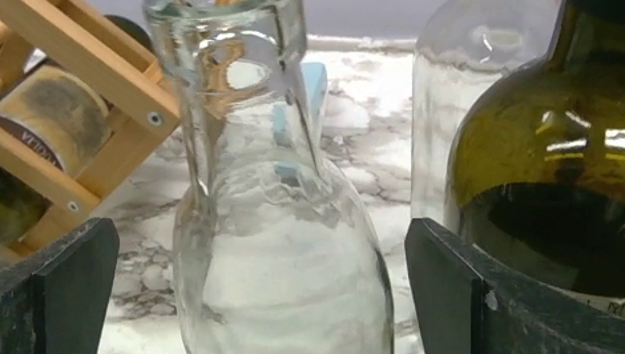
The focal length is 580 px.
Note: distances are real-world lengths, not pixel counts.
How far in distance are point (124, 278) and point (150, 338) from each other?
5.7cm

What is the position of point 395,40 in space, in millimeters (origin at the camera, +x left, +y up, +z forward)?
(-86, 143, 605)

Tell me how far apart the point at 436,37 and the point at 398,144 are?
0.850 ft

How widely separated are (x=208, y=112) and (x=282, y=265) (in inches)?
1.52

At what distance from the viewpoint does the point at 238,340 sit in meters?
0.134

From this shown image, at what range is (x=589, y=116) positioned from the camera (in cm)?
13.7

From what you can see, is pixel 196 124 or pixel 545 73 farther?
pixel 545 73

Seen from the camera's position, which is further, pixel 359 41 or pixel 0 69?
pixel 359 41

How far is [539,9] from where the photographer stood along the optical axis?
0.623 ft

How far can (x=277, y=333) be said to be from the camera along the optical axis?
0.133 m

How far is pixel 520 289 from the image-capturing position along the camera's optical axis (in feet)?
0.317

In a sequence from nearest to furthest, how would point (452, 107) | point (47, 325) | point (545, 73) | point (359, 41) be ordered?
point (47, 325) → point (545, 73) → point (452, 107) → point (359, 41)

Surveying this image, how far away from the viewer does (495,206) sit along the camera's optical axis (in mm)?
152

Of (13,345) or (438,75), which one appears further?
(438,75)

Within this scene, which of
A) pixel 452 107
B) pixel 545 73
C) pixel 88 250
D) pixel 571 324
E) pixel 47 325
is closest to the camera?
pixel 571 324

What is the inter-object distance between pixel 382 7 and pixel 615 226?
49.6 cm

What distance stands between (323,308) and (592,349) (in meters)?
0.074

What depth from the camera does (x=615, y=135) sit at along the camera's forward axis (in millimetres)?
135

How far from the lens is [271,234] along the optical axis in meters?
0.127

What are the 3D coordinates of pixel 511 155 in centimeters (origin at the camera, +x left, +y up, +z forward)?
(-5.0, 0.6, 14.9)

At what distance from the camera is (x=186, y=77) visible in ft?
0.359

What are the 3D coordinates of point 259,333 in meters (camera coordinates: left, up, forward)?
(0.012, -0.036, 0.133)

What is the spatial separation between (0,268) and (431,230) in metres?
0.383
